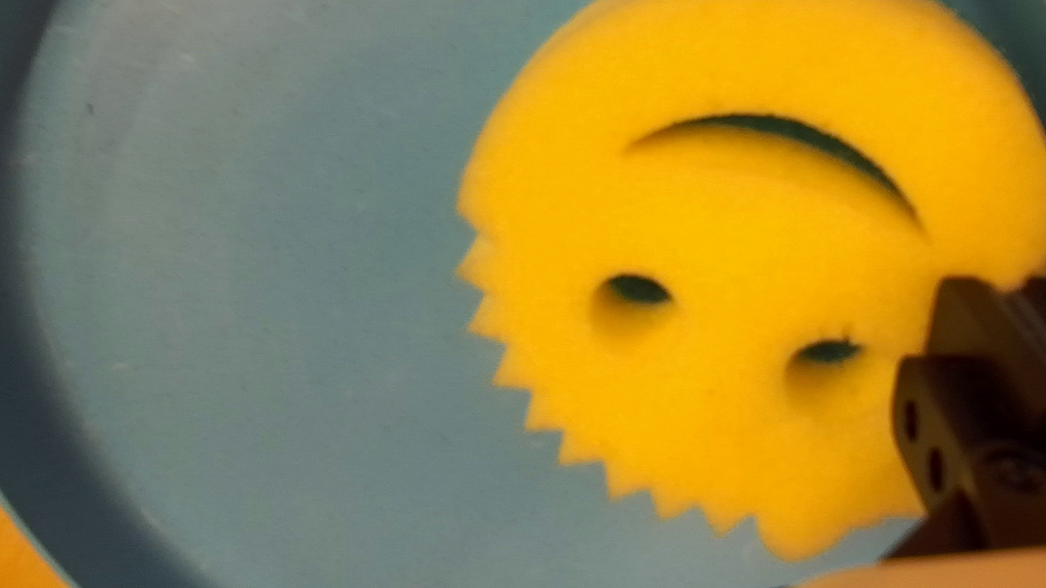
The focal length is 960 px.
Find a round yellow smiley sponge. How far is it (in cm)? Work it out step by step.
Position in the image: (766, 154)
Endpoints: (498, 104), (925, 326)
Apparent size = √((925 − 498)² + (326 − 104)²) = 481 px
Actual size ≈ 7.8 cm
Depth = focal length × actual size ÷ apparent size = 960 × 7.8 ÷ 481 = 15.6 cm
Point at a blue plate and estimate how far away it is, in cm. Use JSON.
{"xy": [210, 56], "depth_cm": 19.1}
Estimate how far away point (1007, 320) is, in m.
0.135
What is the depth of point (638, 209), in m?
0.156
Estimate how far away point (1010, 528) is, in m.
0.102
